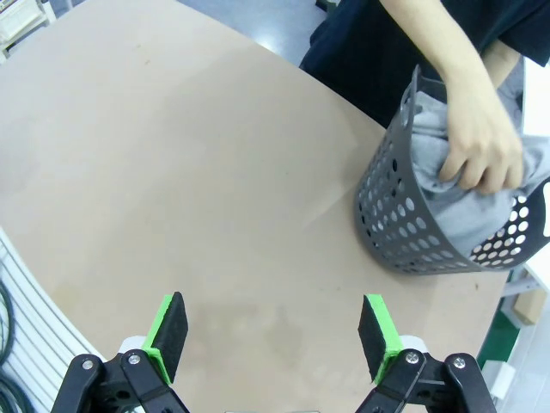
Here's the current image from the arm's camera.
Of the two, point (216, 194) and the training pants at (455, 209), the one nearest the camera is the training pants at (455, 209).
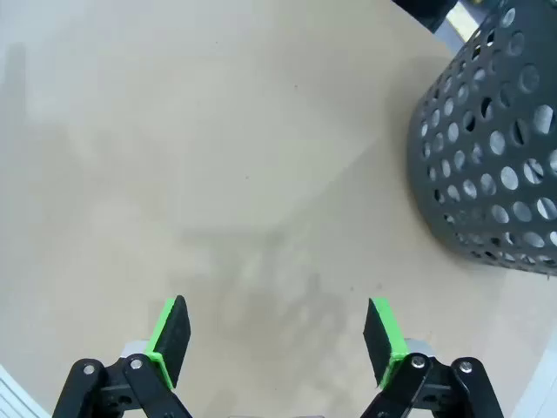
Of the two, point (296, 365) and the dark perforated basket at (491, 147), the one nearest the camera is the dark perforated basket at (491, 147).
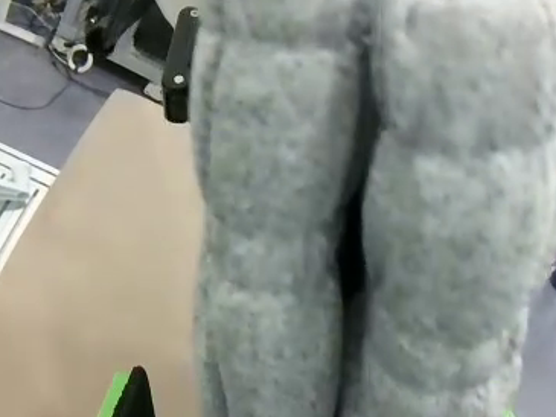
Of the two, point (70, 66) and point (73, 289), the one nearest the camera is point (73, 289).
